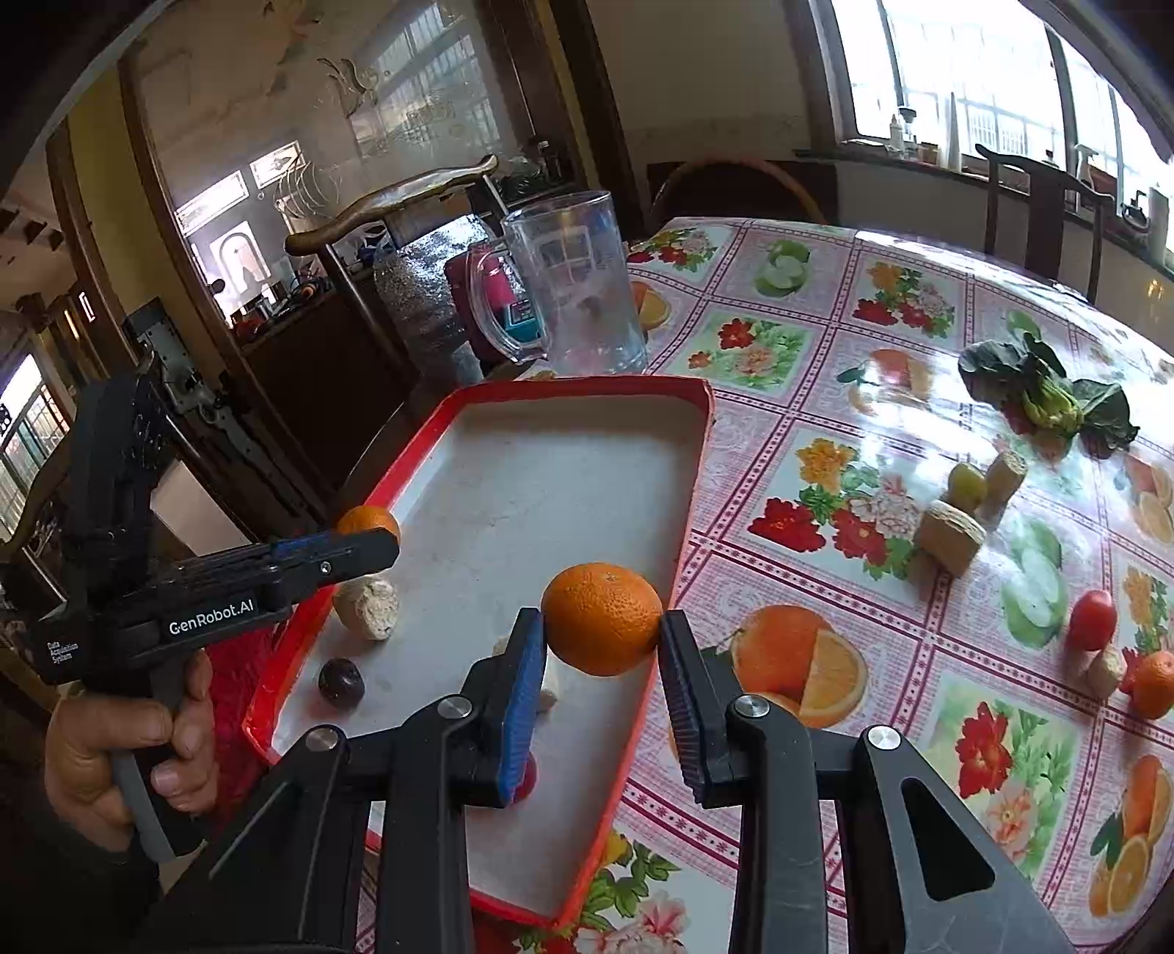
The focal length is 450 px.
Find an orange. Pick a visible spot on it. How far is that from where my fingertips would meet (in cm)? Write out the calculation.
Where the fingertips would meet: at (601, 629), depth ≈ 12.9 cm
Orange: at (601, 610), depth ≈ 11.5 cm
Ahead = object depth − fingertip depth = 11.5 − 12.9 = -1.4 cm
Right of the fingertips ≈ 0.0 cm
Down from the fingertips ≈ -0.9 cm
Distance = √(ahead² + right² + down²) = √((-1.4)² + 0.0² + (-0.9)²) = 1.7 cm
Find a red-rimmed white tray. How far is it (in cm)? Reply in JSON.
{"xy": [523, 481], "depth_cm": 29.1}
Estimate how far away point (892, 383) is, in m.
0.271
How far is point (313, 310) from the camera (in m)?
0.890
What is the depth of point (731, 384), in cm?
31.7
